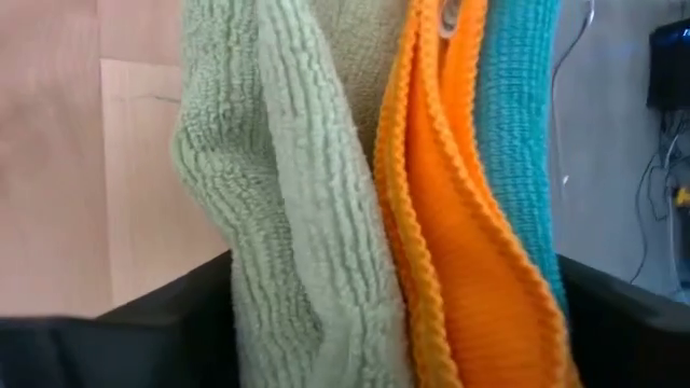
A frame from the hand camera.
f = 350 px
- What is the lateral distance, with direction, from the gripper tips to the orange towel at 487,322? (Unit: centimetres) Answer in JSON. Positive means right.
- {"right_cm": 1.6}
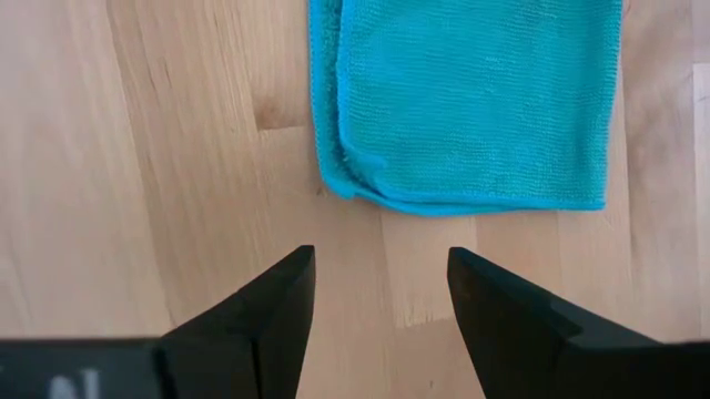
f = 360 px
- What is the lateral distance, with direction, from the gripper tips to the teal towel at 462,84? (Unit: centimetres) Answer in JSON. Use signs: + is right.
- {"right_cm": 3.8}
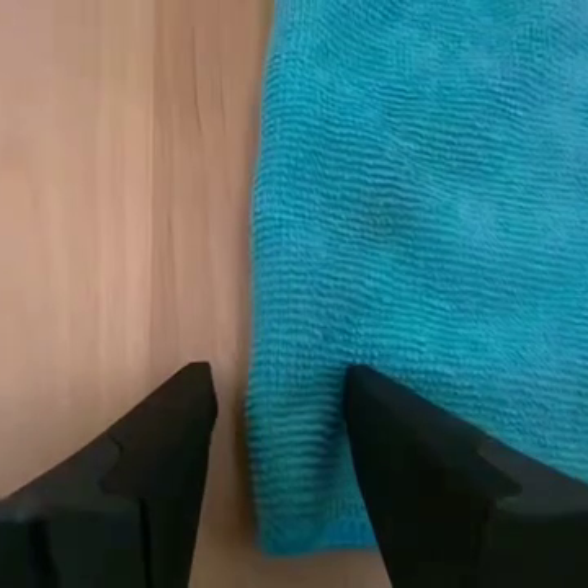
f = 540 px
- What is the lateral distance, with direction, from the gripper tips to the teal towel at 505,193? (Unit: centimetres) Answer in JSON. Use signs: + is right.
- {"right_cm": 5.2}
